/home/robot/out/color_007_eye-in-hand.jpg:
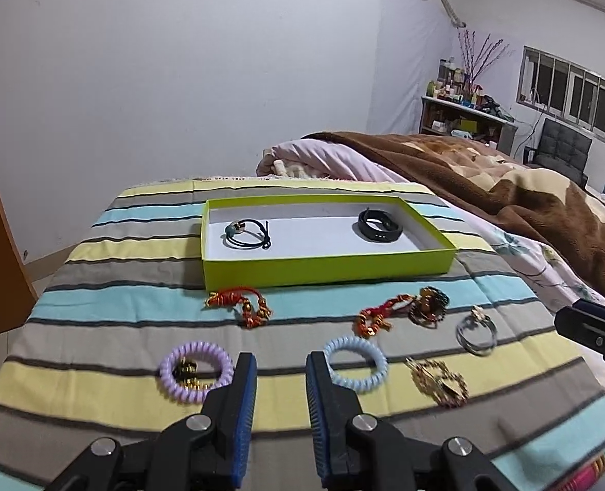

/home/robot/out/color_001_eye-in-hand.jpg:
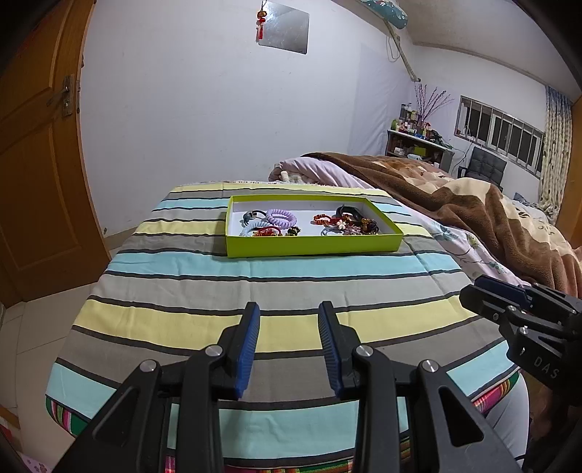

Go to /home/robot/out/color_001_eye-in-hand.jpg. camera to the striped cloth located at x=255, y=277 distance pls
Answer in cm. Close to 27.4 cm.
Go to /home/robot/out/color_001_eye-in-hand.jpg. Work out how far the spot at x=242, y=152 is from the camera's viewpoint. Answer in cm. Looks like 134.5 cm.
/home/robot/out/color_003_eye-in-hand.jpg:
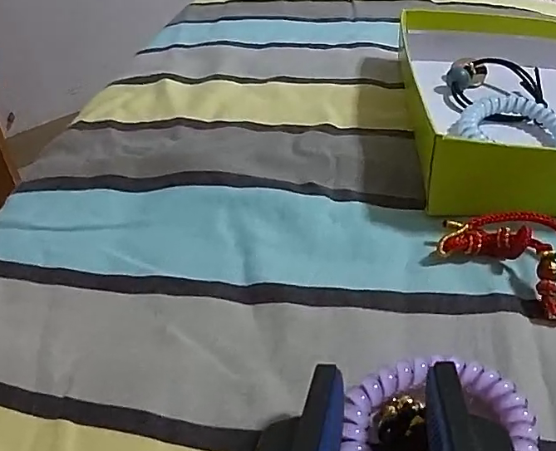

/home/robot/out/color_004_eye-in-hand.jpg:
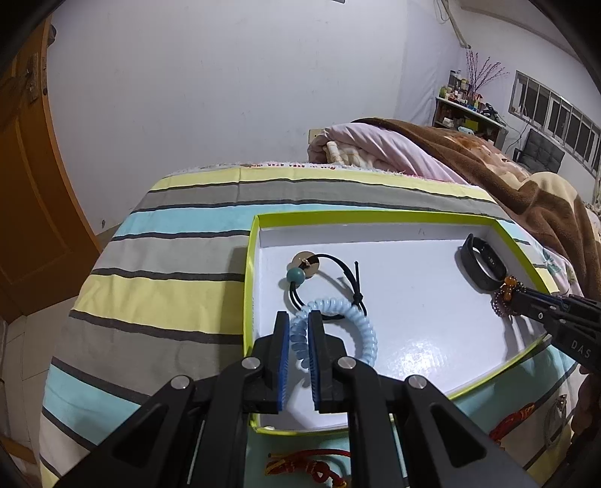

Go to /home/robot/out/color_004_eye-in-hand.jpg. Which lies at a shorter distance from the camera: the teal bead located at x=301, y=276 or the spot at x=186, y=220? The teal bead located at x=301, y=276 is in front.
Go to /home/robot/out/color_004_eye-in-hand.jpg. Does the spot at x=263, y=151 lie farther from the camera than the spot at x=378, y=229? yes
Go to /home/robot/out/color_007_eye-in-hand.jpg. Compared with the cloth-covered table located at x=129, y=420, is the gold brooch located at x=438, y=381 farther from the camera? yes
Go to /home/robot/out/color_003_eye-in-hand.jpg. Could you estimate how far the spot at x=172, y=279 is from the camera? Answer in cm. Roughly 17.4 cm from the viewpoint.
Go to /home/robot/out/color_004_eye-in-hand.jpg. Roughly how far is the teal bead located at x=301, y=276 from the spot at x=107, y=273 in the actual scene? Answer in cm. 18.2 cm
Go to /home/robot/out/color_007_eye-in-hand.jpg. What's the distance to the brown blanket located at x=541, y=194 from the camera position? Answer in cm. That's 66.7 cm.
